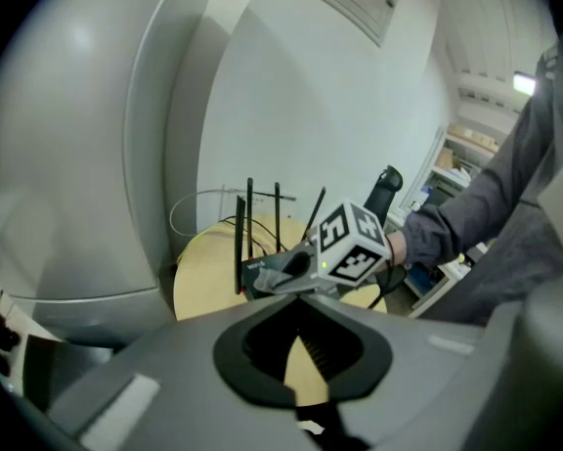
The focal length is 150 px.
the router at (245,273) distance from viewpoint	12 in
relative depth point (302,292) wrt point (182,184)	-13 in
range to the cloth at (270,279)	9 in
